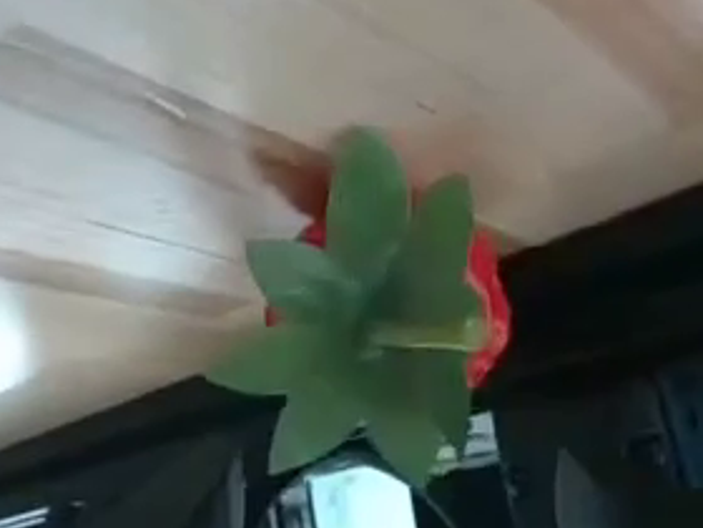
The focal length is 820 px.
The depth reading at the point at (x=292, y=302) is 103 mm.
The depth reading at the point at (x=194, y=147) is 95 mm.
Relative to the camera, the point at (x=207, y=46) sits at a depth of 78 mm.
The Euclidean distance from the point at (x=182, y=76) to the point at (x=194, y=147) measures 14 mm.
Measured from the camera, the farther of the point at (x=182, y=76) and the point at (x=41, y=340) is the point at (x=41, y=340).
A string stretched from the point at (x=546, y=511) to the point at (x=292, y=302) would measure 58 mm.
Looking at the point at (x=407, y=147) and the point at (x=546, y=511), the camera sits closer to the point at (x=407, y=147).
